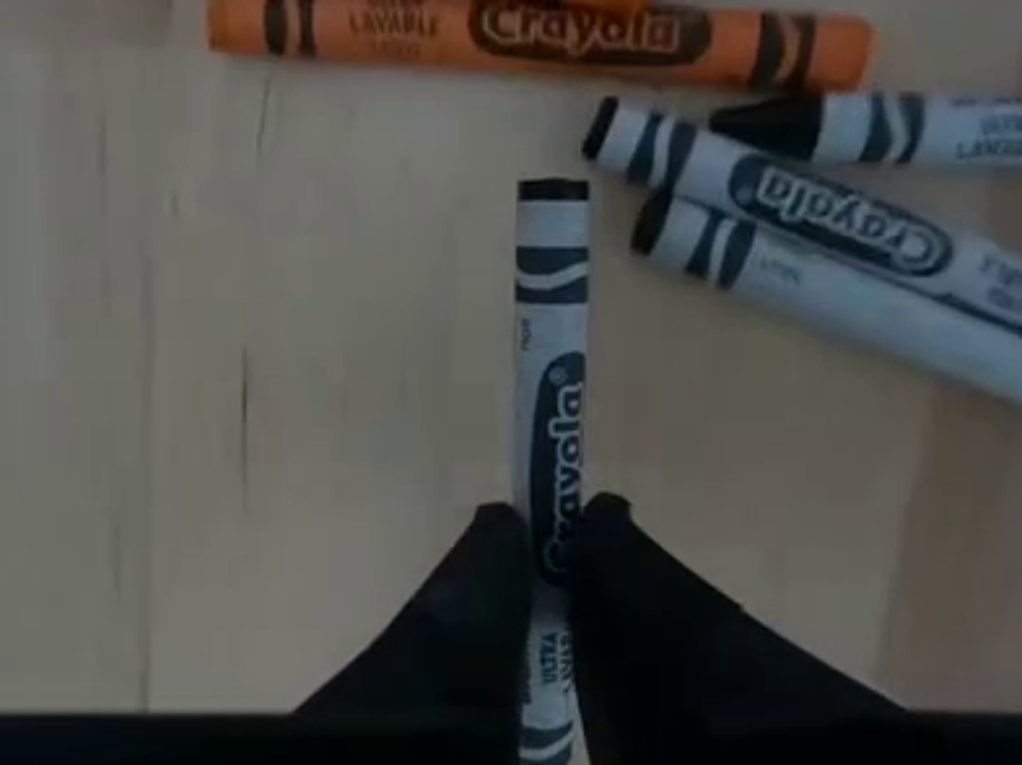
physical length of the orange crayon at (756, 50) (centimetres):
8
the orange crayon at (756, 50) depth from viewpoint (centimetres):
10
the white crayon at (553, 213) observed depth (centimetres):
9
